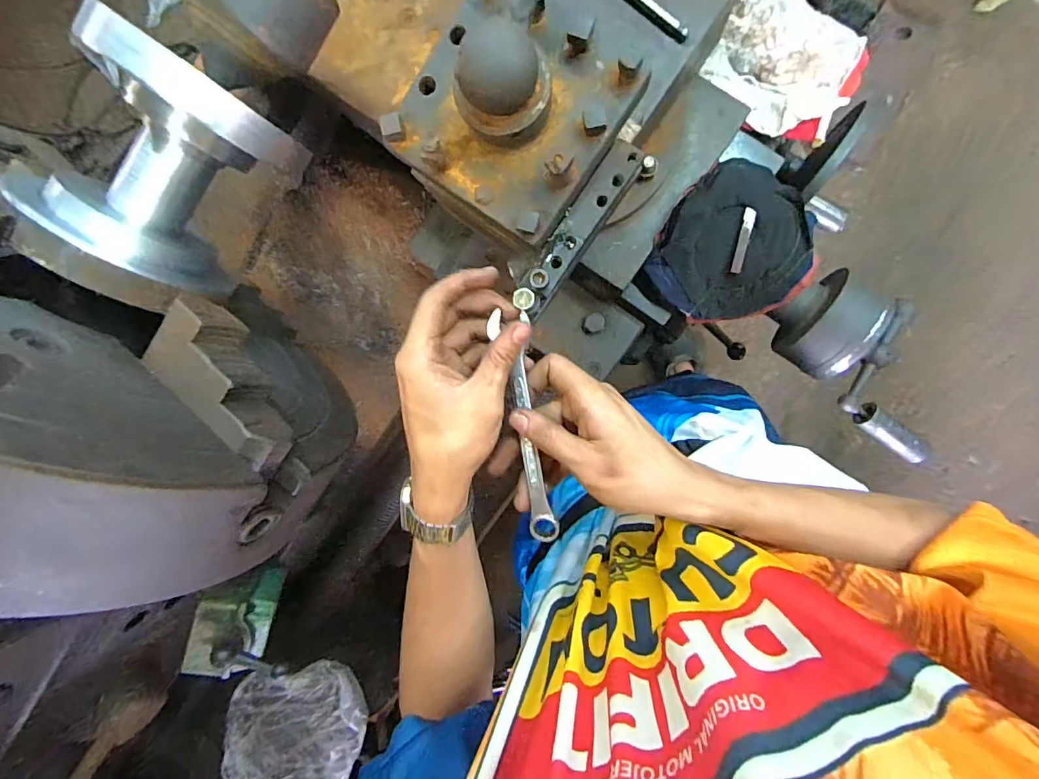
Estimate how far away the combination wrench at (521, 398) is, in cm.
33.5
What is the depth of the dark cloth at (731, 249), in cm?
51.0
